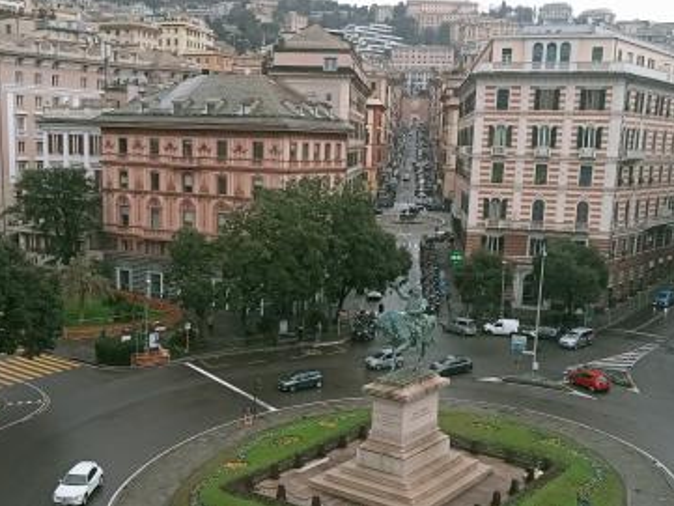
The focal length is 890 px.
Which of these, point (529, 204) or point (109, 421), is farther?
point (529, 204)

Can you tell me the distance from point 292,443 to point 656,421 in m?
20.6

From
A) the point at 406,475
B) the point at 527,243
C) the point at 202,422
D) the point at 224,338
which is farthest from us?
the point at 527,243

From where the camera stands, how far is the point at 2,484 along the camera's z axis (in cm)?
3783

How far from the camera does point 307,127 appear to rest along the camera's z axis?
7717cm

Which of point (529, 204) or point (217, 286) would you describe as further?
point (529, 204)

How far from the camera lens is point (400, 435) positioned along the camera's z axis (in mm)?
37346

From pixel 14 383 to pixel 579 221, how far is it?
47.4 m

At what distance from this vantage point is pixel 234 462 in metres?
40.6

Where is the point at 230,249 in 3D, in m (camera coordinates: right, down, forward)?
(-7.36, -0.24, 61.65)

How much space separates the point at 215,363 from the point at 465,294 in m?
22.4

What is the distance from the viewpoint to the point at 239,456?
41.4 metres

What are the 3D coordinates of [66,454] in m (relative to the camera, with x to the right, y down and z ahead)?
(-12.88, 9.59, 41.64)

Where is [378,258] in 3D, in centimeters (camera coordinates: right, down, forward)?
(305, 45, 6706)

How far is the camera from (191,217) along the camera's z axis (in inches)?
3122

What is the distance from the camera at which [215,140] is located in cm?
7754

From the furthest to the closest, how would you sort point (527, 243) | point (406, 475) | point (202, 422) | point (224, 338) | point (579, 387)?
point (527, 243) → point (224, 338) → point (579, 387) → point (202, 422) → point (406, 475)

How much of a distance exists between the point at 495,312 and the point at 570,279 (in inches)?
315

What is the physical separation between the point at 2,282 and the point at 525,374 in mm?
32843

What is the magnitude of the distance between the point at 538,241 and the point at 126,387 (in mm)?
39781

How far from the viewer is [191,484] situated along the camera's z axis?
38.0 metres

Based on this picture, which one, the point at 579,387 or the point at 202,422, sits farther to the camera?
the point at 579,387

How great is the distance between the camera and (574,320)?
73.2 meters
